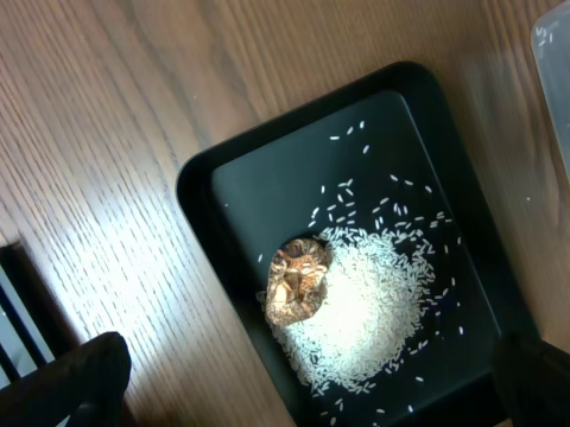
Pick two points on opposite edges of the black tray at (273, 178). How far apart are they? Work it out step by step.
True span ≈ 19.5 cm
Edges: (248, 334), (493, 221)
Span in pixels = √((493 - 248)² + (334 - 221)²) = 270 px
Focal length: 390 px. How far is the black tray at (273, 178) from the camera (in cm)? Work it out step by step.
Distance from the camera = focal length · true span / span in pixels = 390 · 19.5 / 270 = 28.2 cm
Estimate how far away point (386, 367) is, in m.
0.31
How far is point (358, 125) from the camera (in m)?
0.29
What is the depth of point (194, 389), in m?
0.30
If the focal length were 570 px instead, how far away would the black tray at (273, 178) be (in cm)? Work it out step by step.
Distance from the camera = focal length · true span / span in pixels = 570 · 19.5 / 270 = 41.2 cm
